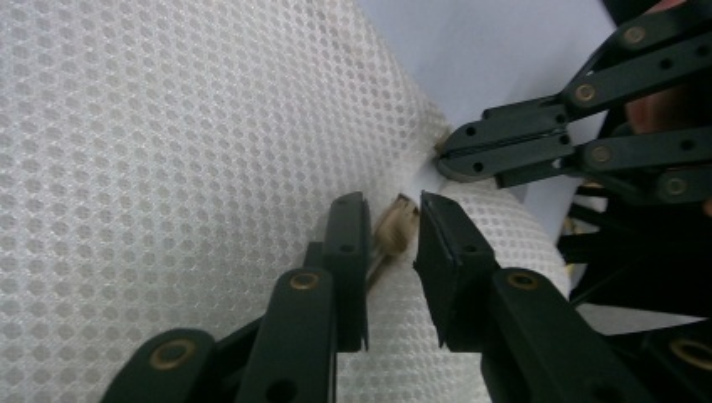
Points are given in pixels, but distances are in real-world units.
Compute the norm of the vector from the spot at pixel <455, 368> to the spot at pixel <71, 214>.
About 11.1 centimeters, straight-line.

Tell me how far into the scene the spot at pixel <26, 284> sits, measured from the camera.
It's 7.1 centimeters away.

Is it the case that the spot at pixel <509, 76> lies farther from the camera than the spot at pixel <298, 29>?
Yes.

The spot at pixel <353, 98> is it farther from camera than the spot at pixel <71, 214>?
Yes.

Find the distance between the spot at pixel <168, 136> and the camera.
Roughly 9.0 centimeters.

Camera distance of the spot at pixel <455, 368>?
11.5 centimeters.

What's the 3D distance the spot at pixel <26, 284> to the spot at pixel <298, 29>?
It comes to 9.5 centimeters.

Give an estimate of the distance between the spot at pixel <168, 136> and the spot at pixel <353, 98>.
It's about 5.7 centimeters.

